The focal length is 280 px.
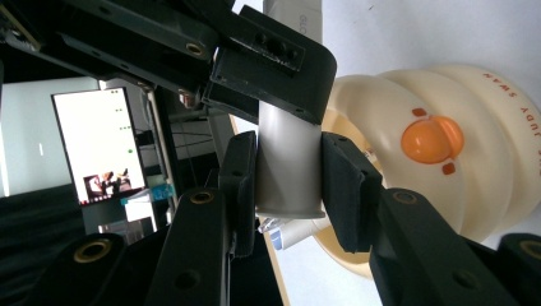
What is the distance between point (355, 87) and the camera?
12.0 centimetres

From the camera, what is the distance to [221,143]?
1.840 meters

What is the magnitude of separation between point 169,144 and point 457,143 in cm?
120.7

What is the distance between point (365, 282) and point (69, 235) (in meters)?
1.963

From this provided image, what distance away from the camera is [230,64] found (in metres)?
0.079

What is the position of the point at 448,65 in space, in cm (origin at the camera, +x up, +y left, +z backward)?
(5.1, -10.3, -15.9)

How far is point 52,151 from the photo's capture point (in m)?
1.771

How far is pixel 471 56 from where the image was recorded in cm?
16.1

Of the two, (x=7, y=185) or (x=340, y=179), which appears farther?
(x=7, y=185)

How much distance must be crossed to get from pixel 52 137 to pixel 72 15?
2154 mm

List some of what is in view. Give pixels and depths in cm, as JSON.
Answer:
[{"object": "cream duck-shaped pen cup", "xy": [447, 158], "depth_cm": 9.8}, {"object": "lit monitor", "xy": [101, 147], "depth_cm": 136.8}]

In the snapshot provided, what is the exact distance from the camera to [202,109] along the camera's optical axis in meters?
1.832

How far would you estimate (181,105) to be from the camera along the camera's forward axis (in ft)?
5.893

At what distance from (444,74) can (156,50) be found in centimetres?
14.3

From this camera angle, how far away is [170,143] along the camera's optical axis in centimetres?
119.6

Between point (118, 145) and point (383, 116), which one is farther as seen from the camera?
point (118, 145)

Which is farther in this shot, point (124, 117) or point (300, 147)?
point (124, 117)

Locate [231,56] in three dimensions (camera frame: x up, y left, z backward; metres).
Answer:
(0.028, 0.011, -0.079)
